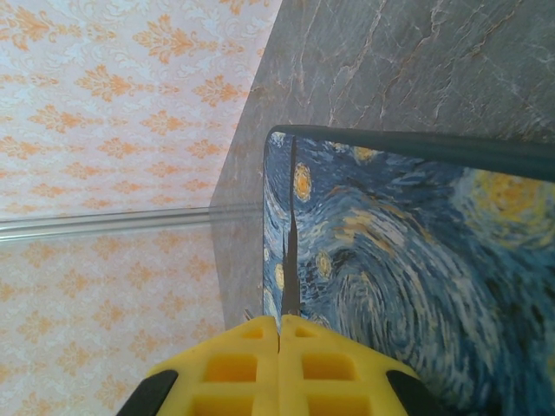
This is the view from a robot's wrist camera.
Prompt: At what distance from the camera does pixel (220, 168) appear?
a. 0.281m b. 0.613m c. 0.129m
Response: b

Prompt: Report the depth value at the orange-patterned wall near (104, 87).
a. 0.375m b. 0.219m
Response: a

Prompt: Could you estimate how far pixel (443, 61) is from the camera?
a. 0.146m b. 0.083m
Response: a

Prompt: Pixel (417, 211) or the grey marbled table near (390, 60): which one is farther away from the camera?
a. pixel (417, 211) b. the grey marbled table near (390, 60)
Response: b

Prompt: Give me the difference in range between pixel (502, 71) and the Starry Night box near (417, 260), the first being farther.
a. 0.092m b. 0.048m c. 0.179m d. 0.025m
Response: b

Prompt: Find the real distance, not the image one, between the orange-patterned wall near (104, 87) and the grey marbled table near (390, 60).
a. 0.328m b. 0.584m c. 0.103m d. 0.184m
Response: a

